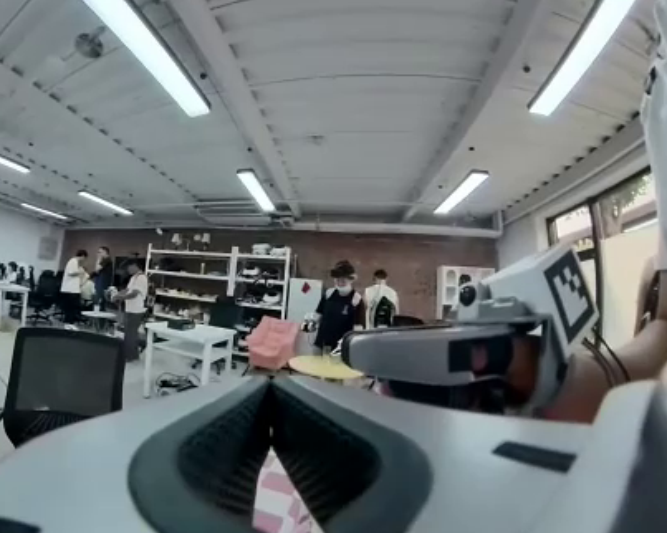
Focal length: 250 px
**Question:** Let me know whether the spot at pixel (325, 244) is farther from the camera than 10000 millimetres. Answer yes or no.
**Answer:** No

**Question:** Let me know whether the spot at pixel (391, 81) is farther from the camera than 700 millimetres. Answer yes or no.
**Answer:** Yes

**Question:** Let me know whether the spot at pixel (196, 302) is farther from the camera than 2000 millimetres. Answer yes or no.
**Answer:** Yes

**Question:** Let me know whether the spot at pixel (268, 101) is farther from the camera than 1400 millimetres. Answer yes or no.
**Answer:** Yes

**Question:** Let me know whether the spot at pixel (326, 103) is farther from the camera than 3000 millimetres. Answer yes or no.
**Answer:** No

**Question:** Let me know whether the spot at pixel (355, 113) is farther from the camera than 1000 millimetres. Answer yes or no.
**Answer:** Yes

